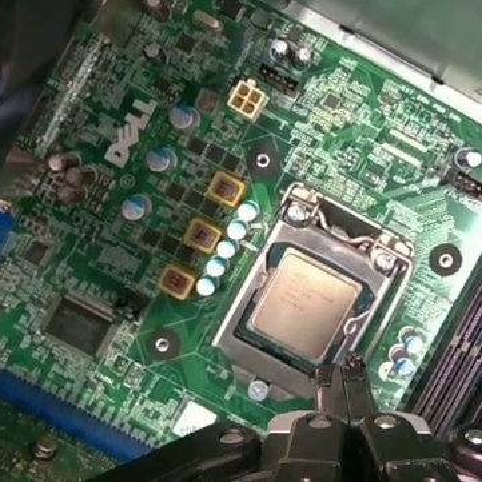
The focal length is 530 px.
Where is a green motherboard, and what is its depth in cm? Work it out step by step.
Pixel: (182, 134)
Edge pixels: (131, 437), (341, 45)
Span in pixels = sqrt((341 - 131)**2 + (437 - 45)**2) = 445 px
Real span ~ 16.0 cm
Depth = focal length * real span / span in pixels = 530 * 16.0 / 445 = 19.1 cm
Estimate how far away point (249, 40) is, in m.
0.190
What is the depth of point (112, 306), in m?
0.181
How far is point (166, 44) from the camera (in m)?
0.189
